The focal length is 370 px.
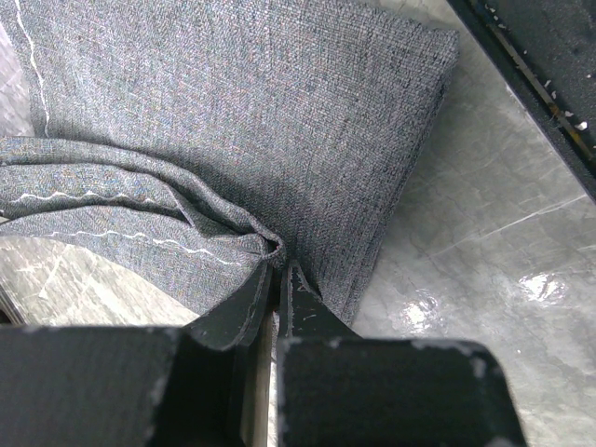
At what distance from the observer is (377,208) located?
142 millimetres

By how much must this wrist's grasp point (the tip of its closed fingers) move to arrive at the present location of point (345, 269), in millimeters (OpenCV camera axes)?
(27, 1, 8)

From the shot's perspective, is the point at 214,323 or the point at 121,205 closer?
the point at 214,323

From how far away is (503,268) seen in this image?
0.13 m

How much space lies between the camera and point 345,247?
0.15 metres

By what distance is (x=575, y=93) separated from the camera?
0.10 meters

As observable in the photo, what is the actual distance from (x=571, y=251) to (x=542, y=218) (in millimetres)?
14

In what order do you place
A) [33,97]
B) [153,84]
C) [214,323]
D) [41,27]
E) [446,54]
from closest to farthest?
[214,323]
[446,54]
[153,84]
[41,27]
[33,97]

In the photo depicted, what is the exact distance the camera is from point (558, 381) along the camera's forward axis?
0.434 feet

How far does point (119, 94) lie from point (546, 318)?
221 mm

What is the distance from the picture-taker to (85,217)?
21.5 centimetres

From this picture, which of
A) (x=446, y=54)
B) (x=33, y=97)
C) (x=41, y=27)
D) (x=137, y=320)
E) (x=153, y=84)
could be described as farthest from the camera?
(x=137, y=320)

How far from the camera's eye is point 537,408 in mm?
140

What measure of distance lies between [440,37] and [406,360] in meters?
0.11

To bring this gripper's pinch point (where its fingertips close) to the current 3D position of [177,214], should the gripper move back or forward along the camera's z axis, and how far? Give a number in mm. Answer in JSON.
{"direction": "forward", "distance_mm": 39}

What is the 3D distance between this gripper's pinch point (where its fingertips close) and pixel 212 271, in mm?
59

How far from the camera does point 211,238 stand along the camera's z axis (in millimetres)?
170

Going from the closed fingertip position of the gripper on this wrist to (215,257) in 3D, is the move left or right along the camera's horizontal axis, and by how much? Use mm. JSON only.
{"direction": "left", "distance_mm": 35}

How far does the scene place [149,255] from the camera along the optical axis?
21.3 cm

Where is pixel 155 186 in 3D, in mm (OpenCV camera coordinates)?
(-72, -20, 185)

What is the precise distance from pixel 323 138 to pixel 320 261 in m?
0.05

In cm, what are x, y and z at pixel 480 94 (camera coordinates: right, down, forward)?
(5.9, -4.2, 11.6)

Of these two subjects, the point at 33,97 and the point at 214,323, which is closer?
the point at 214,323

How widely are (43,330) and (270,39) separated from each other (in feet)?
0.43

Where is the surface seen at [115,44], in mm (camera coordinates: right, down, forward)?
(-92, -92, 183)

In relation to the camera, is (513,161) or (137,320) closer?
(513,161)
